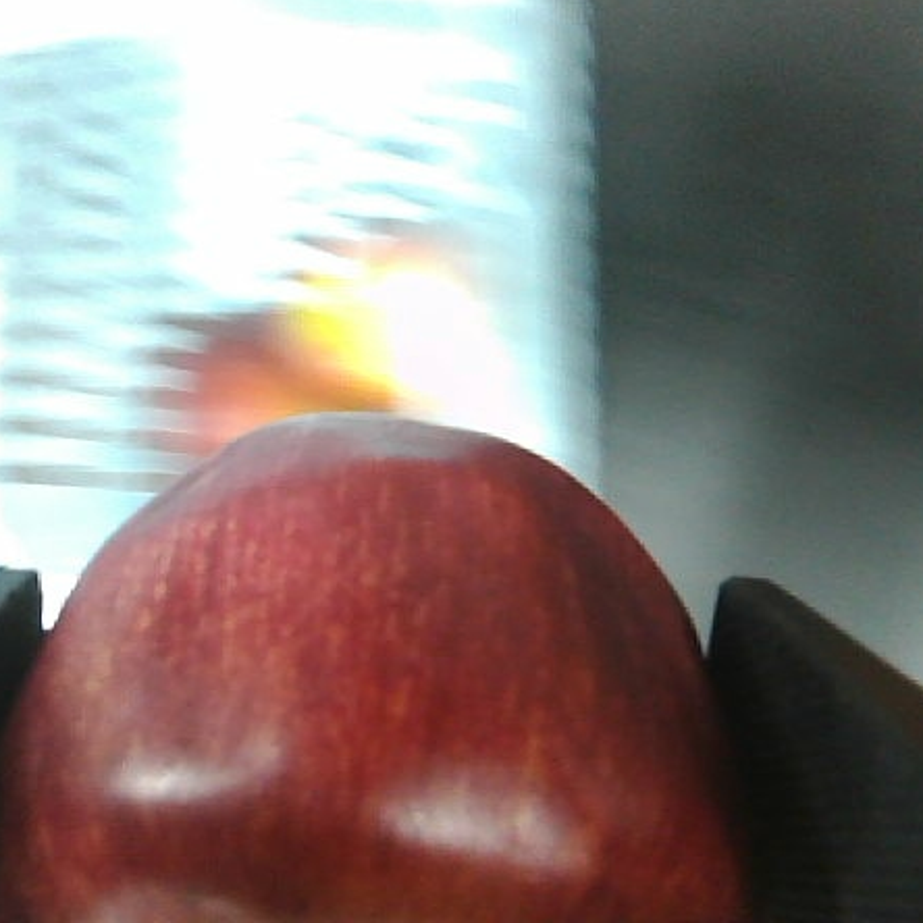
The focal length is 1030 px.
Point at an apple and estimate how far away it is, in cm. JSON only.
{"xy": [375, 674], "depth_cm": 8.8}
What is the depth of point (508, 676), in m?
0.09
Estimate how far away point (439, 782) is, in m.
0.08
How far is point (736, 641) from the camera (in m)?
0.11
